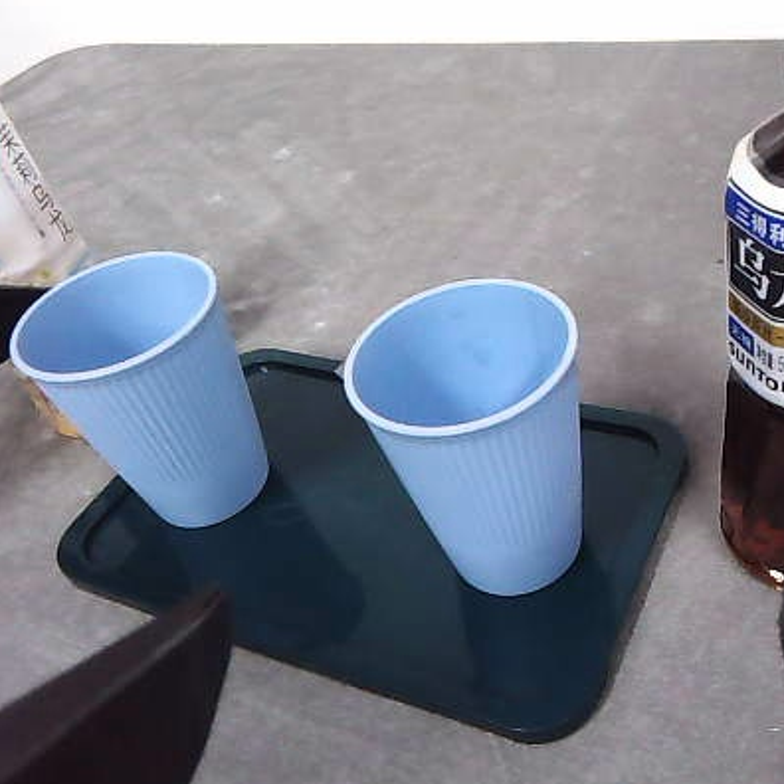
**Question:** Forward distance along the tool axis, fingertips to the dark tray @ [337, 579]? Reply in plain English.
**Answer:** The dark tray lies ahead of the gripper tips, along the gripper axis, by 22.1 cm.

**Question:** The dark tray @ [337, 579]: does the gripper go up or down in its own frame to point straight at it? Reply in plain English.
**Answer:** In gripper coordinates, pointing straight at the dark tray @ [337, 579] requires the gripper to move down.

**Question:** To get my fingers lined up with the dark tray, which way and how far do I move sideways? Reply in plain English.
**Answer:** Seen from the wrist camera, the dark tray is offset from the fingertips by 7.1 cm to the left.

